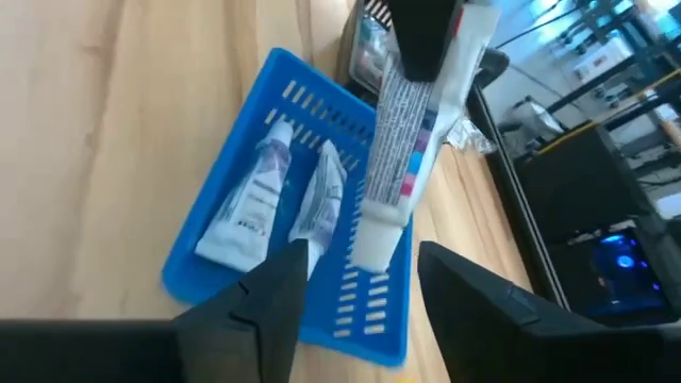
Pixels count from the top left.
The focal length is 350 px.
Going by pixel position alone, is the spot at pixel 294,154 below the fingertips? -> no
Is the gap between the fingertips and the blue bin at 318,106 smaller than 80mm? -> no
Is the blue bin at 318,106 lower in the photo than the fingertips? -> no
